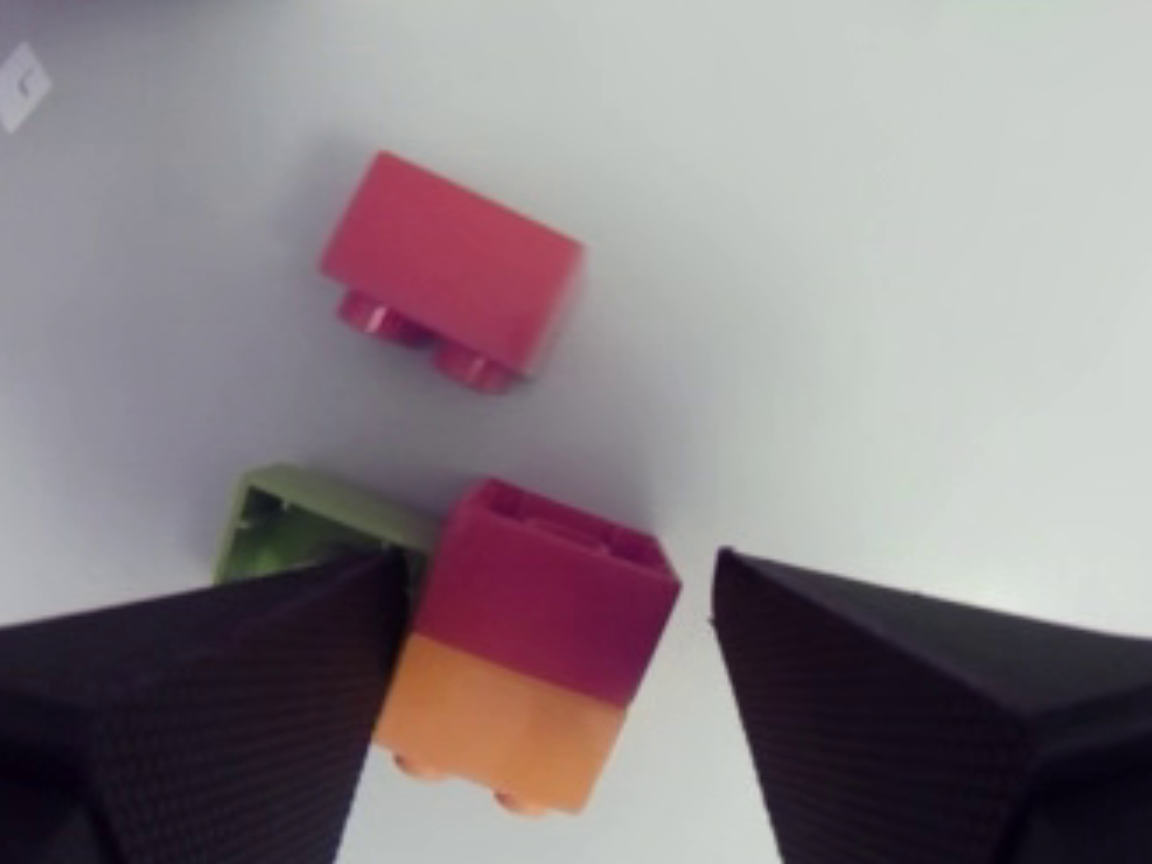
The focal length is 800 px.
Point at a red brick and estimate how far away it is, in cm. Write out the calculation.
Pixel: (449, 271)
Opposite edges: (337, 222), (550, 328)
Apparent size = sqrt((550 - 337)**2 + (328 - 222)**2) = 238 px
Real size ~ 3.2 cm
Depth = focal length * real size / apparent size = 800 * 3.2 / 238 = 10.8 cm
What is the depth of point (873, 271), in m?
0.13
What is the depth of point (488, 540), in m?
0.10
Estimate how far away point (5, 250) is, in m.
0.14
